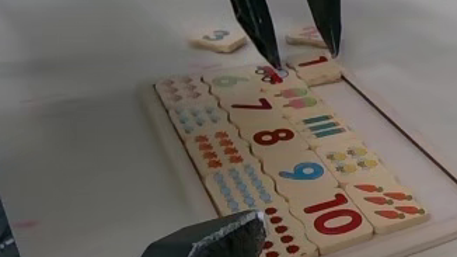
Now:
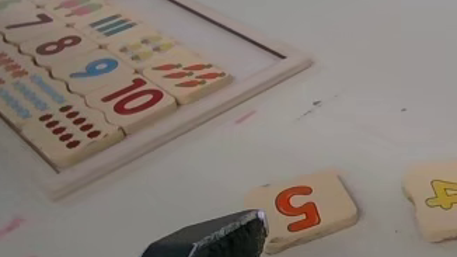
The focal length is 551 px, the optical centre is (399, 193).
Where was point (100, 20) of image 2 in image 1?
[313, 117]
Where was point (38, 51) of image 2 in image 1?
[255, 138]
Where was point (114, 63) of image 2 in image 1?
[320, 170]
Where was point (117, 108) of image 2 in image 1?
[317, 224]
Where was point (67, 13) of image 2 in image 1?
[285, 103]
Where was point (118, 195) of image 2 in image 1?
out of view
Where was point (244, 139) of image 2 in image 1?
out of view
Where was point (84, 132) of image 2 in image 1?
[284, 244]
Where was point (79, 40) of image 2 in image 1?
[291, 135]
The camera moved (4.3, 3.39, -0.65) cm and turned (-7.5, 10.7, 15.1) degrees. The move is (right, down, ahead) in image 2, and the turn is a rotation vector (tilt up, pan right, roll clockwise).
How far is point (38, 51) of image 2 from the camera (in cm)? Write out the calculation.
Match in image 1: (255, 138)
Lens distortion: too large to triangulate
Estimated depth ≈ 27.0 cm
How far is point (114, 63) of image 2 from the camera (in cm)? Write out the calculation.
Match in image 1: (320, 170)
Lens distortion: small
With the camera's turn undone = (320, 170) rotated by (7.5, -10.7, -15.1) degrees = (197, 132)
Parallax in x = 197 − 114 = 83 px
Pixels from centre = 197 − 399 = -202 px
Depth = (focal length × move right − pixels from centre × move ahead) / parallax = (551 × 4.3 − (-202) × (-0.65)) / 83 = (2369.3 − 131.3) / 83 = 2238 / 83 = 27.0 cm
